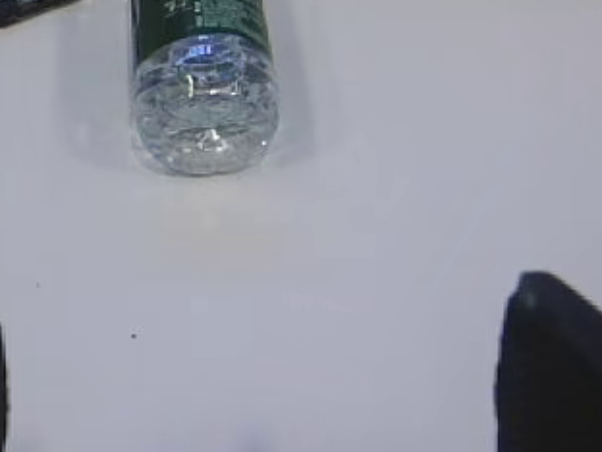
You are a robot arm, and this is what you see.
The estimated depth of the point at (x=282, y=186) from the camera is 40.0 centimetres.
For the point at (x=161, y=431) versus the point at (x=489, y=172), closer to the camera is the point at (x=161, y=431).
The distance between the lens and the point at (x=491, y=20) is 46.0 centimetres.
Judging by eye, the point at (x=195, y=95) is 36.2 centimetres from the camera.
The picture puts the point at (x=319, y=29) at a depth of 45.0 centimetres.
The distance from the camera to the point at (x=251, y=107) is 36.8 centimetres.
